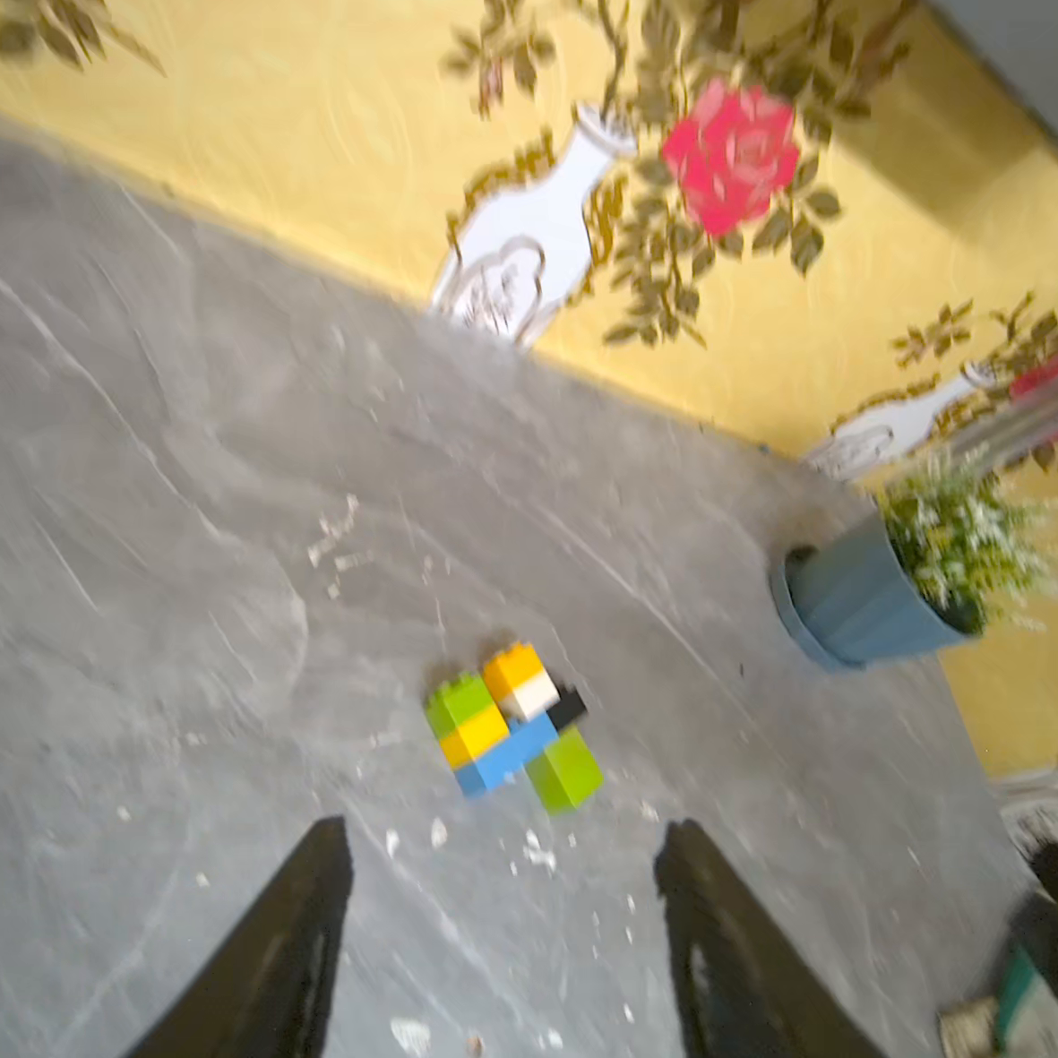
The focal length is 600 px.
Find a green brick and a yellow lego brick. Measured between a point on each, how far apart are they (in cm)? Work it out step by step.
Green brick: pixel (565, 773), depth ~ 39.4 cm
Yellow lego brick: pixel (482, 733), depth ~ 37.8 cm
Difference across the image ~ 6.2 cm
Depth difference = 39.4 - 37.8 = 1.6 cm
Straight-line distance = sqrt(difference across the image**2 + depth difference**2) = sqrt(6.2**2 + 1.6**2) = 6.4 cm
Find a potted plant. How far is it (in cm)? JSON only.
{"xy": [906, 587], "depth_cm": 52.3}
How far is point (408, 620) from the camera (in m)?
0.420
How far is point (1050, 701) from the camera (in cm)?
68.7
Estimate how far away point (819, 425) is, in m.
0.788
